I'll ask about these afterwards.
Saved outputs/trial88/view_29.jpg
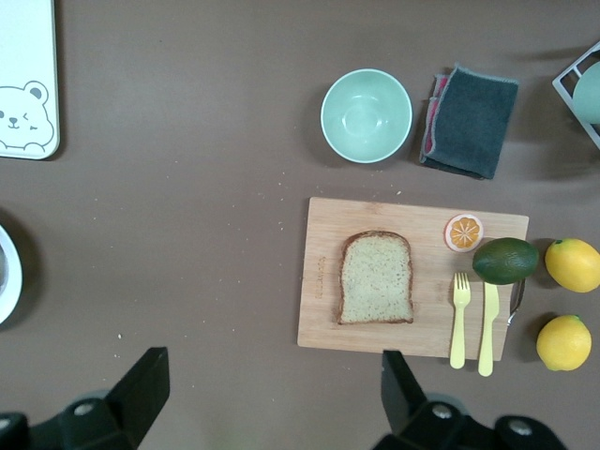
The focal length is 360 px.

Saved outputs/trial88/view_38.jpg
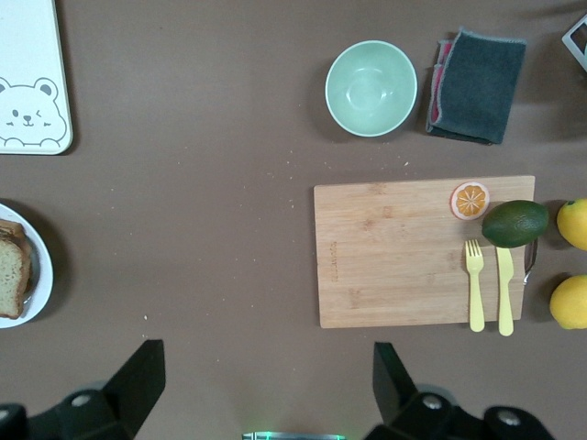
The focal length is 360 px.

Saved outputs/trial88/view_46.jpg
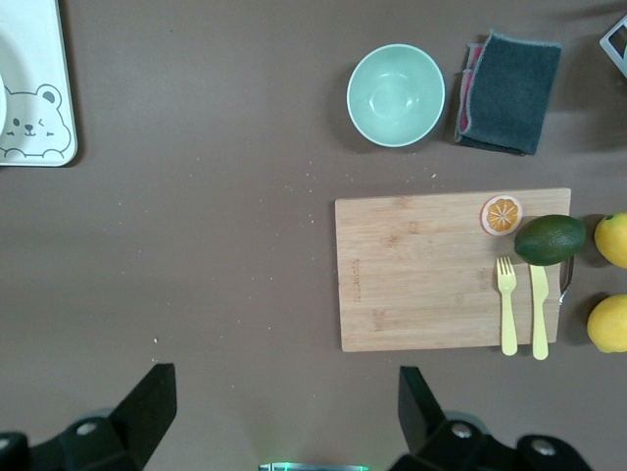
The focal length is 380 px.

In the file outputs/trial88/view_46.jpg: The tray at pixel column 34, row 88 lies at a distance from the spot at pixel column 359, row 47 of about 454 mm.
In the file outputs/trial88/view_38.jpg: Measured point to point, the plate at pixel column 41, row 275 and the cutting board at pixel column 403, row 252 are 580 mm apart.
